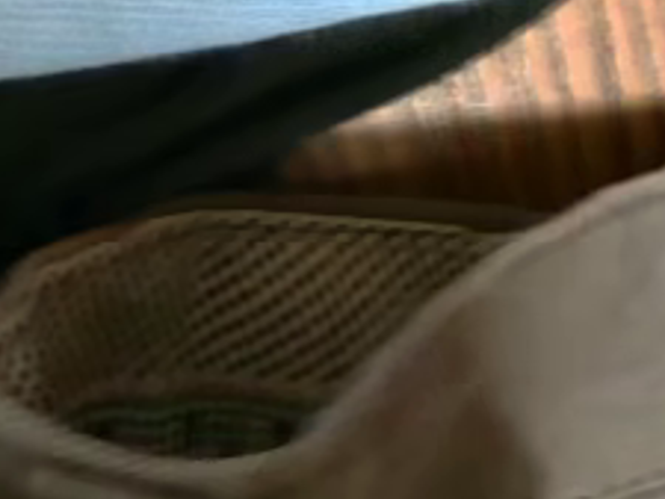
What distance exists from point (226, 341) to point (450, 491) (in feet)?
0.08

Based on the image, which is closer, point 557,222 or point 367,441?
point 367,441

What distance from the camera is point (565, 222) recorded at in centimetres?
9.4

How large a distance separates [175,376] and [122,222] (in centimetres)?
1.6

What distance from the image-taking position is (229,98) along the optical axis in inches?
3.05

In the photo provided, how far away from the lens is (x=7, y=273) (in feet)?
0.24

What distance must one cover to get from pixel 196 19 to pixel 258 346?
34 millimetres

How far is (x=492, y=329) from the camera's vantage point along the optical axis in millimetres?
89

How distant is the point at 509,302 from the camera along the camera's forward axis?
0.09 metres

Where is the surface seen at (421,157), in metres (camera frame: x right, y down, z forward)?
(0.009, -0.009, 0.100)

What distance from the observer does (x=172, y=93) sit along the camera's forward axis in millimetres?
73

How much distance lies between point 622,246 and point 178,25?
52 millimetres

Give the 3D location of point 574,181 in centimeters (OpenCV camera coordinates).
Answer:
(2.6, -0.7, 10.6)

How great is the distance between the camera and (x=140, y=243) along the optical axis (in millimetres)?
80

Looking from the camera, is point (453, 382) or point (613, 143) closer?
point (453, 382)

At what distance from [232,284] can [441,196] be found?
27mm

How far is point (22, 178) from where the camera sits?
0.07m

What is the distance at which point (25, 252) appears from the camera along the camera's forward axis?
75 mm

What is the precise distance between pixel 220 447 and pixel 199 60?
38 millimetres

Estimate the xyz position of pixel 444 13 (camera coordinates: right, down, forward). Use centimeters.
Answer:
(1.0, -2.1, 8.5)

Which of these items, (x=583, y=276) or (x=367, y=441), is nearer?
(x=367, y=441)
